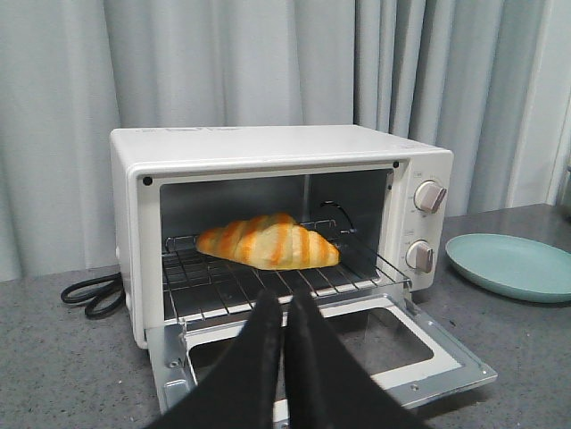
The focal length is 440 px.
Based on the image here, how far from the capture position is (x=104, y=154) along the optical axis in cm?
58.3

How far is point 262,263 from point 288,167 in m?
0.099

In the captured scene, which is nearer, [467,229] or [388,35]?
[388,35]

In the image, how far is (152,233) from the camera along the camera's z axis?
38.5cm

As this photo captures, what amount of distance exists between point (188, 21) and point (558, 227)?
78.2 cm

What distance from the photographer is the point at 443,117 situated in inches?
34.05

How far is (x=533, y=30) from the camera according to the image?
0.871 metres

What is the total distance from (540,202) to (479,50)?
0.417 metres

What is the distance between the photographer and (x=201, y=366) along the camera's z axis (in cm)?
41.1

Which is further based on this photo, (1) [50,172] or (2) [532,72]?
(2) [532,72]

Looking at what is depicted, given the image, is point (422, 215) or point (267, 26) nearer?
point (422, 215)

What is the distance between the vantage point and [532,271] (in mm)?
671

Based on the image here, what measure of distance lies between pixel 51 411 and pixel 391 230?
1.239ft

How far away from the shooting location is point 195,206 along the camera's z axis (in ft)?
2.029

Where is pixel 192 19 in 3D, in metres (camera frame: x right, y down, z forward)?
(-0.121, -0.229, 0.573)

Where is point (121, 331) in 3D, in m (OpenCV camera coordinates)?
(-0.182, 0.148, 0.490)

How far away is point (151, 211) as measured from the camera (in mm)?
379

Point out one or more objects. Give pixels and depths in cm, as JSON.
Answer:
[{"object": "bread", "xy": [268, 242], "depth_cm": 44.9}]
